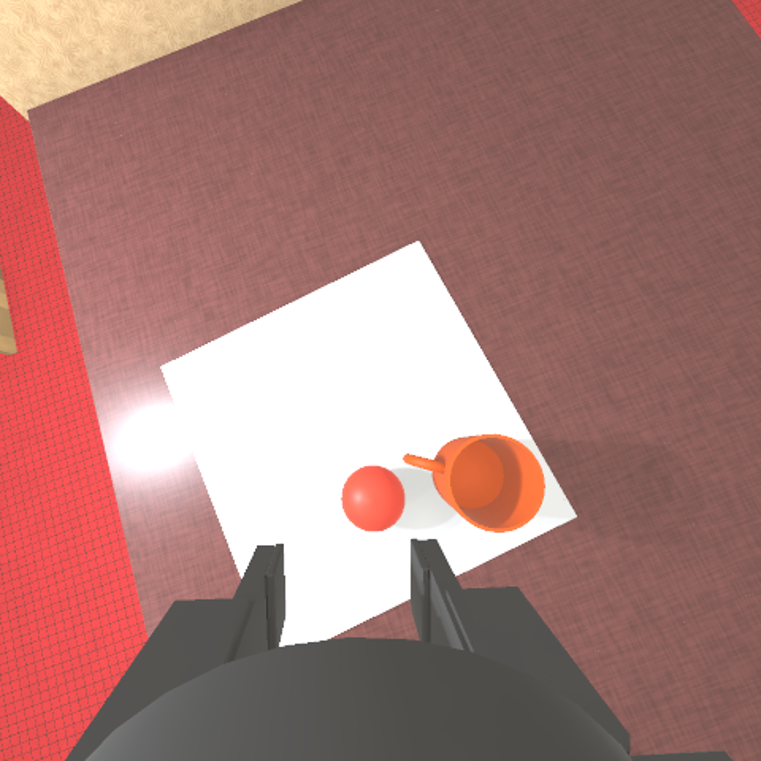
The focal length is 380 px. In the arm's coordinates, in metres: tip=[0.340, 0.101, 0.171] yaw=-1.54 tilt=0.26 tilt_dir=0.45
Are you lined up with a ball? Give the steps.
Ball: pixel (373, 498)
Where the gripper would land: (376, 482)
Gap right in the image ~ -0.002 m
Gap up in the image ~ -0.015 m
Image right, in the arm's axes = (cos(yaw), sin(yaw)) = (cos(-1.54), sin(-1.54)) = (0.031, -1.000)
Image up, in the arm's axes = (-sin(yaw), cos(yaw)) = (1.000, 0.031)
Move = gap right * image right + gap up * image up = -0.002 * (0.031, -1.000) + (-0.015) * (1.000, 0.031) = (-0.015, 0.002) m
Goal = tip + move = (0.340, 0.101) + (-0.015, 0.002) = (0.325, 0.103) m
Length of the move = sqrt((-0.015)**2 + 0.002**2) = 0.015 m
Lined up (within 0.02 m)? 0.015 < 0.02, so yes
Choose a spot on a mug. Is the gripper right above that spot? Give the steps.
Mug: pixel (487, 481)
Where the gripper would land: (376, 482)
Gap right in the image ~ 0.121 m
Gap up in the image ~ -0.006 m
Image right, in the arm's axes = (cos(yaw), sin(yaw)) = (cos(-1.54), sin(-1.54)) = (0.031, -1.000)
Image up, in the arm's axes = (-sin(yaw), cos(yaw)) = (1.000, 0.031)
Move = gap right * image right + gap up * image up = 0.121 * (0.031, -1.000) + (-0.006) * (1.000, 0.031) = (-0.002, -0.121) m
Goal = tip + move = (0.340, 0.101) + (-0.002, -0.121) = (0.338, -0.020) m
Length of the move = sqrt((-0.002)**2 + (-0.121)**2) = 0.121 m
Lined up (within 0.02 m)? 0.121 >= 0.02, so no
